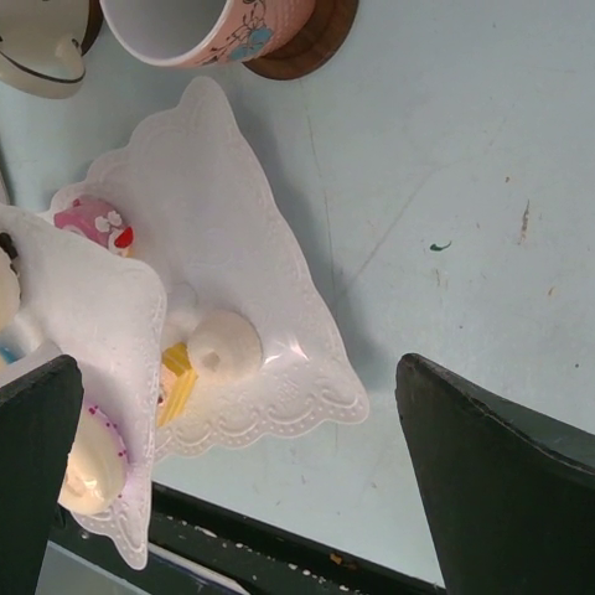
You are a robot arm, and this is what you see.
(1) Reading the scene left to right like a line of text, which comes first, the pink mug @ (185, 34) or the green-inside mug @ (13, 37)?
(A) the pink mug (B) the green-inside mug
Solution: (B) the green-inside mug
(2) If the arm swaps the places of the pink mug @ (185, 34) and the green-inside mug @ (13, 37), which way does the green-inside mug @ (13, 37) travel in the image, left or right?
(A) right (B) left
Solution: (A) right
